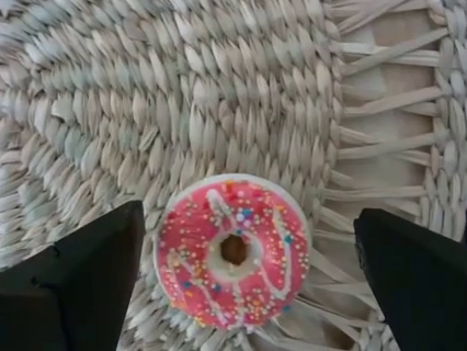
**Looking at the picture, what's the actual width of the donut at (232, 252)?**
1.8 in

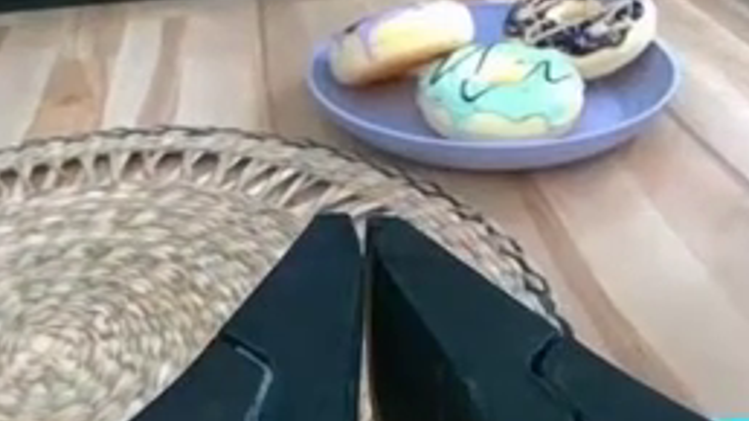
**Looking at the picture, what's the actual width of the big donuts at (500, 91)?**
3.3 in

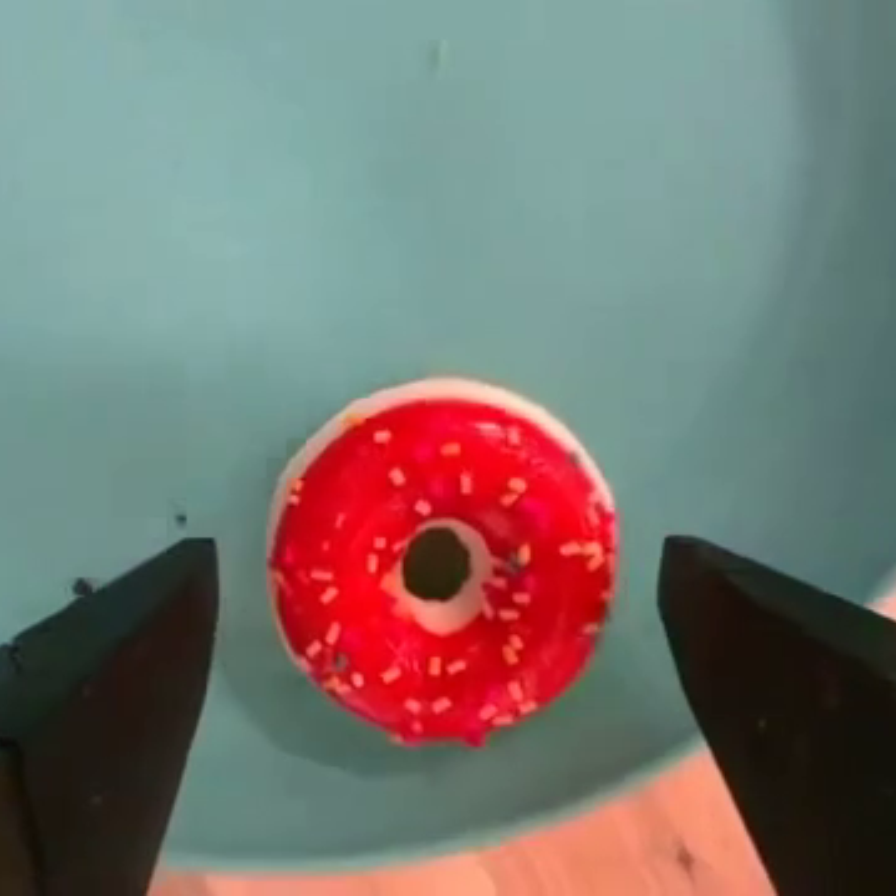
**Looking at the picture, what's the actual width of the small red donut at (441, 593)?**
1.8 in

